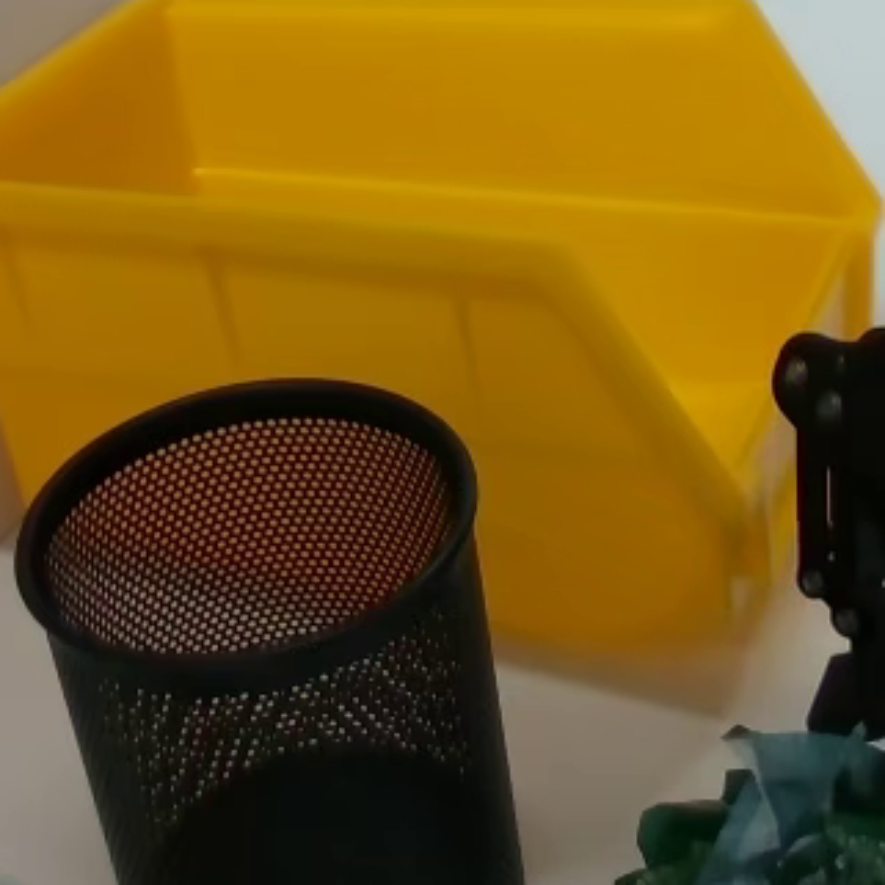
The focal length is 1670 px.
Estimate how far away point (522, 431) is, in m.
0.365
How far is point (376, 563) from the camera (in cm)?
33.5
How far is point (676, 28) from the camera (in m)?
0.440
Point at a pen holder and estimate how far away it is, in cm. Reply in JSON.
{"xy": [268, 671], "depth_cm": 26.1}
